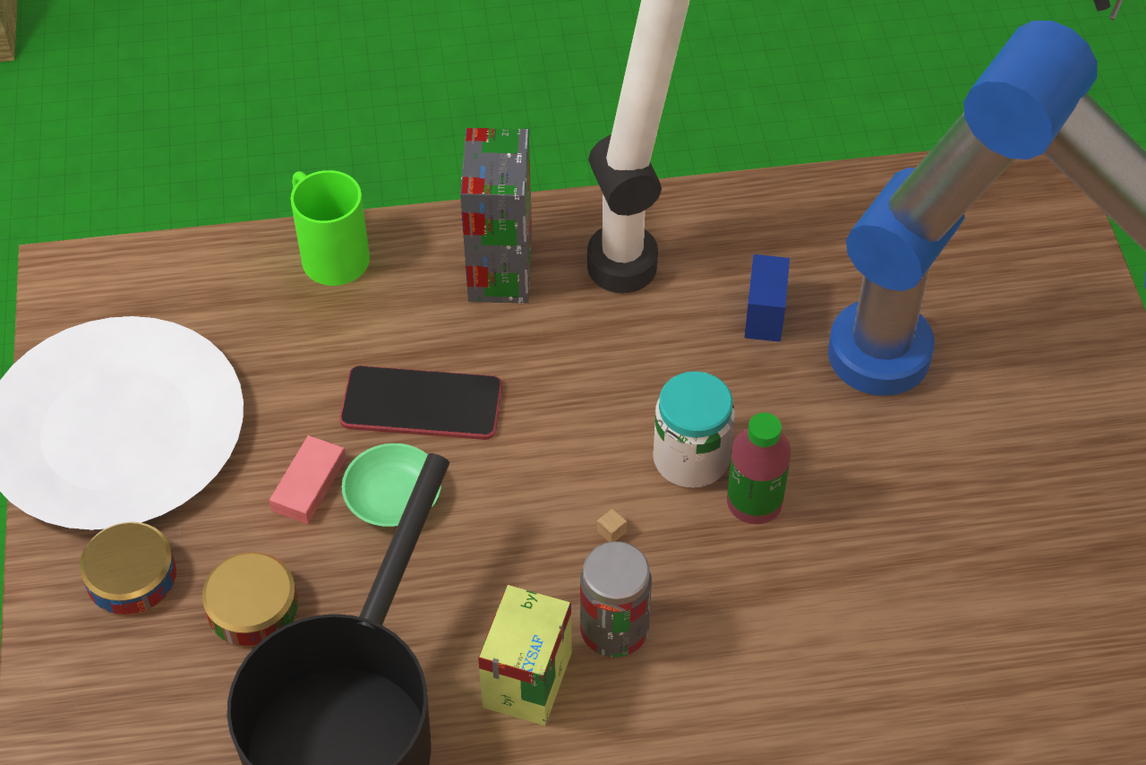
the phone at x=422, y=402 distance from viewpoint (cm) = 192
the bottle at x=758, y=470 distance from viewpoint (cm) = 177
the bottle at x=758, y=470 → the phone at x=422, y=402 length (cm) = 36
